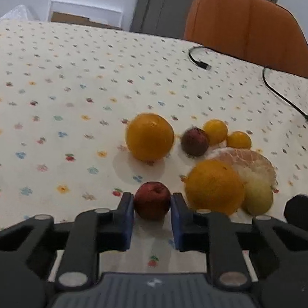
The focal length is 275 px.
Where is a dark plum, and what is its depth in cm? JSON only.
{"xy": [194, 142], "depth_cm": 23.2}
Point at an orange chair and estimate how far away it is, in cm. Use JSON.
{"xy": [248, 28], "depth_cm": 68.2}
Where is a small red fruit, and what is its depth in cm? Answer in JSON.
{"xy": [152, 199], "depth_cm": 14.6}
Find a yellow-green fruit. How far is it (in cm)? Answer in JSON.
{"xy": [258, 199], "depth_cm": 18.9}
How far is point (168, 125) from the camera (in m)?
0.212
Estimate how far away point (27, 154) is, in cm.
18.6
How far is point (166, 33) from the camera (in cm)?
164.4
